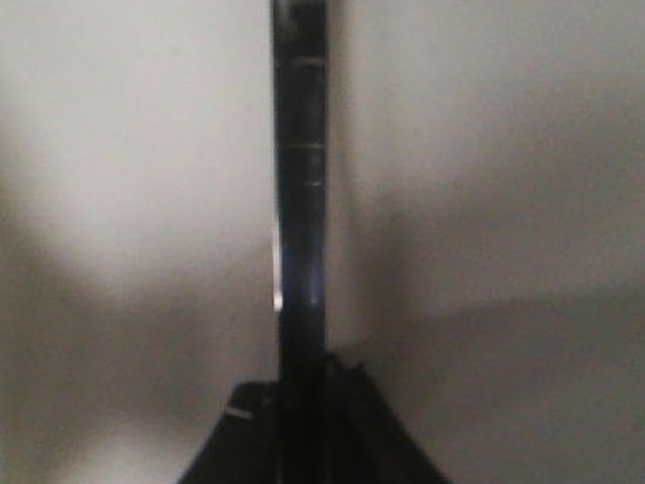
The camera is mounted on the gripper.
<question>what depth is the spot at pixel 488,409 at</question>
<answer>4.9 inches</answer>
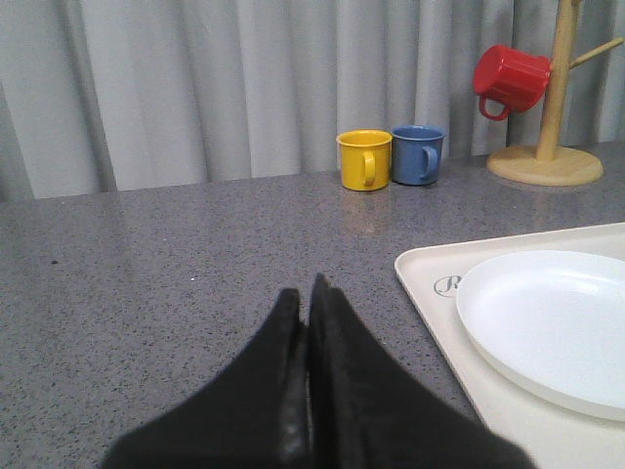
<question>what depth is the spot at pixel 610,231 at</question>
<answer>19.8 inches</answer>
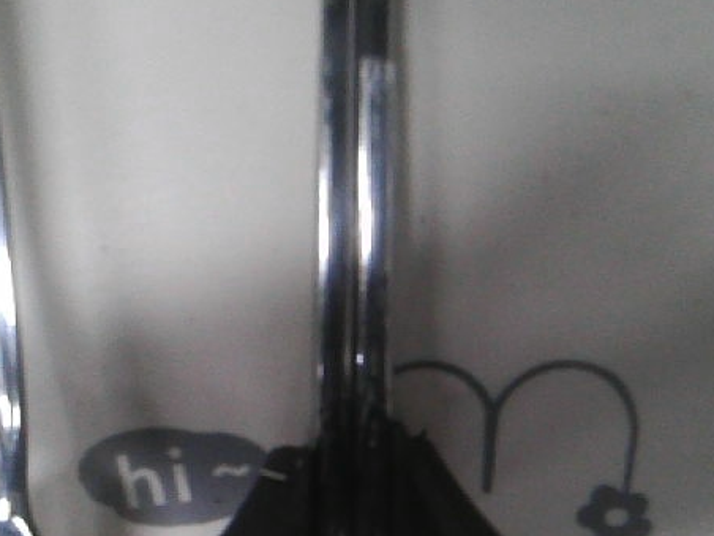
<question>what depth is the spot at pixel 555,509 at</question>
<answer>5.0 inches</answer>
